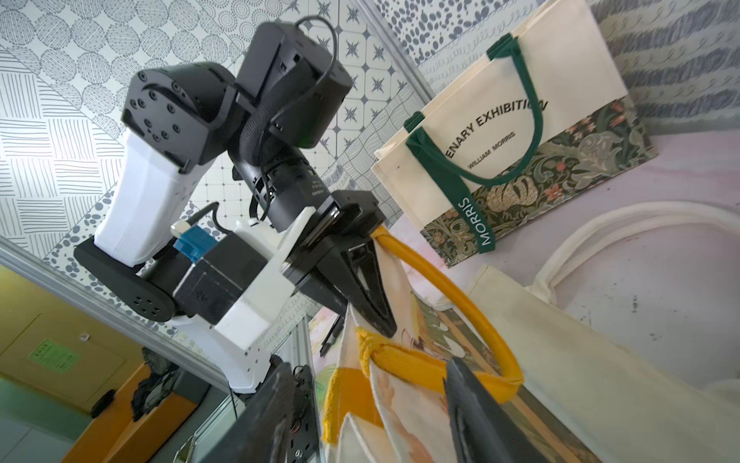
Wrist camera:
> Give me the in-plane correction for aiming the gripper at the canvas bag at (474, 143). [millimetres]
173 mm to the right, then 11 mm up
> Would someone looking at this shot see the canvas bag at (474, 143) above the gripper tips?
yes
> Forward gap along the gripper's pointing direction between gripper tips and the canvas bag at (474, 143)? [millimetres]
~375 mm
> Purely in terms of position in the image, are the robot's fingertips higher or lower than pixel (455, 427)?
higher
